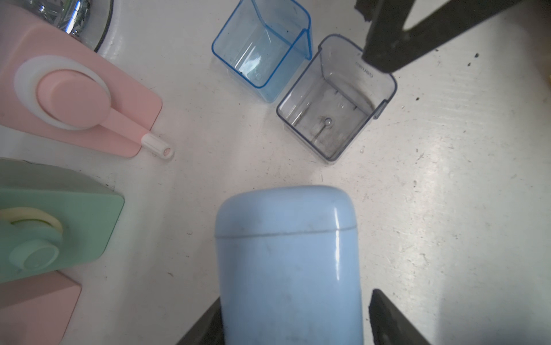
From where the picture was taken, the pink sharpener at x=74, y=98 is about 0.105m away.
In this image, the depth of the green sharpener at x=59, y=224 is roughly 0.121m.
The depth of the surface at x=134, y=260 minus the depth of the surface at x=440, y=314 comes out to 0.033m.
From where the picture was taken, the surface at x=160, y=332 is about 0.156m away.
From the lens, the surface at x=327, y=67 is about 0.153m away.
Straight-line distance, the surface at x=440, y=314 to the surface at x=103, y=191: 0.262m.
